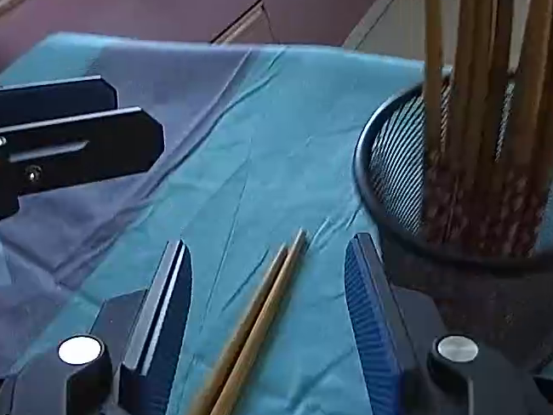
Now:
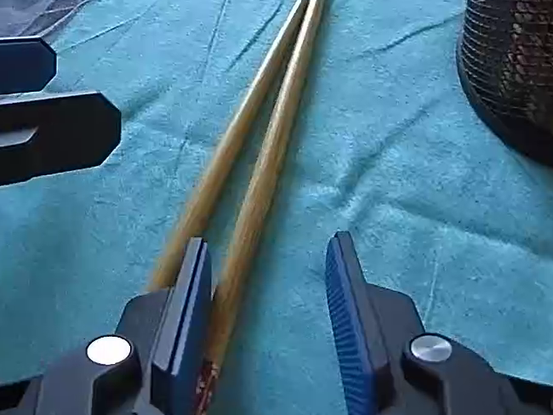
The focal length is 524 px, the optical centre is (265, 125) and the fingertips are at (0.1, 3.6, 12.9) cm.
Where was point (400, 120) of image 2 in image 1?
[338, 353]
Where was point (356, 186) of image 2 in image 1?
[302, 400]
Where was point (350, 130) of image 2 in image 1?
[303, 359]
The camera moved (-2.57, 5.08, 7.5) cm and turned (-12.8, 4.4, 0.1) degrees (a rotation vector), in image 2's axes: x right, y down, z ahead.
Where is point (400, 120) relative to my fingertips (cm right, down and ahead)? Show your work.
In image 1: (338, 353)
Lens distortion: large, but it has little effect on this depth
With the camera's turn undone = (338, 353) rotated by (12.8, -4.4, -0.1) degrees = (294, 223)
Parallax in x = 294 − 400 = -106 px
Pixels from centre = 294 − 265 = 29 px
Depth = (focal length × move right − pixels from centre × move ahead) ÷ parallax = (524 × (-2.57) − 29 × 7.5) ÷ (-106) = (-1346.68 − 217.5) ÷ (-106) = -1564.18 ÷ (-106) = 14.8 cm
Right of the camera = (x − centre x) × depth ÷ focal length = (400 − 265) × 14.8 ÷ 524 = 3.8 cm
Down from the camera = (y − centre y) × depth ÷ focal length = (120 − 125) × 14.8 ÷ 524 = -0.1 cm
From the fingertips = (right, down, depth) − fingertips = (3.8, -0.1, 14.8) − (0.1, 3.6, 12.9) = (3.7, -3.7, 1.9) cm
Between the fingers? no
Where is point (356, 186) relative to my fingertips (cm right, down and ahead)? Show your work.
In image 1: (302, 400)
Lens distortion: large, but it has little effect on this depth
With the camera's turn undone = (302, 400) rotated by (12.8, -4.4, -0.1) degrees = (260, 264)
Parallax in x = 260 − 356 = -96 px
Pixels from centre = 260 − 265 = -5 px
Depth = (focal length × move right − pixels from centre × move ahead) ÷ parallax = (524 × (-2.57) − (-5) × 7.5) ÷ (-96) = (-1346.68 − (-37.5)) ÷ (-96) = -1309.18 ÷ (-96) = 13.6 cm
Right of the camera = (x − centre x) × depth ÷ focal length = (356 − 265) × 13.6 ÷ 524 = 2.4 cm
Down from the camera = (y − centre y) × depth ÷ focal length = (186 − 125) × 13.6 ÷ 524 = 1.6 cm
From the fingertips = (right, down, depth) − fingertips = (2.4, 1.6, 13.6) − (0.1, 3.6, 12.9) = (2.3, -2.0, 0.7) cm
Between the fingers? maybe
